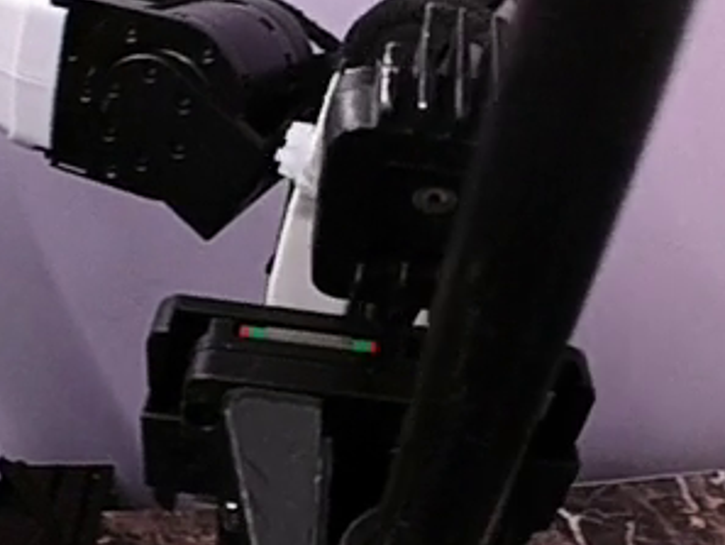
Who's farther from the camera here, the surface at <633, 164> or the surface at <172, 279>?
Answer:
the surface at <172, 279>
What distance is the surface at <694, 167> from the camera at?
Answer:
about 606 mm
Estimate the camera's range to the surface at <643, 531>.
Answer:
about 596 mm
Looking at this photo, what's the depth of the surface at <81, 448>?
Answer:
about 649 mm
